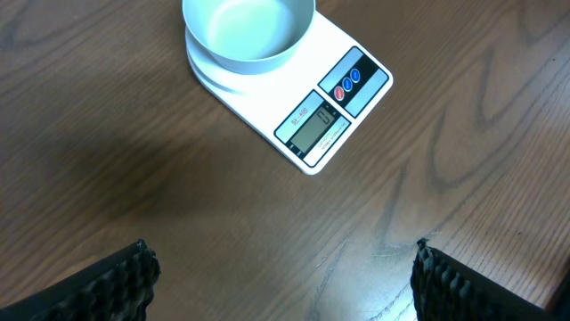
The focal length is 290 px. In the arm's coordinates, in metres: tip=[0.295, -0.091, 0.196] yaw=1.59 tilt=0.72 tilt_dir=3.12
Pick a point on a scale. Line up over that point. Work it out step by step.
Scale: pixel (304, 102)
Going straight down, the gripper lands at: (278, 247)
Offset right in the picture ≈ 0.025 m
Offset up in the picture ≈ 0.148 m
Picture right, in the arm's axes = (cos(yaw), sin(yaw)) = (cos(1.59), sin(1.59)) = (-0.019, 1.000)
Picture up, in the arm's axes = (-sin(yaw), cos(yaw)) = (-1.000, -0.019)
Move = offset right · picture right + offset up · picture up = 0.025 · (-0.019, 1.000) + 0.148 · (-1.000, -0.019) = (-0.148, 0.022) m
Target = tip + move = (0.295, -0.091) + (-0.148, 0.022) = (0.147, -0.069) m
Distance to move = √((-0.148)² + 0.022²) = 0.150 m
Lined up before moving (within 0.02 m)? 0.150 ≥ 0.02, so no
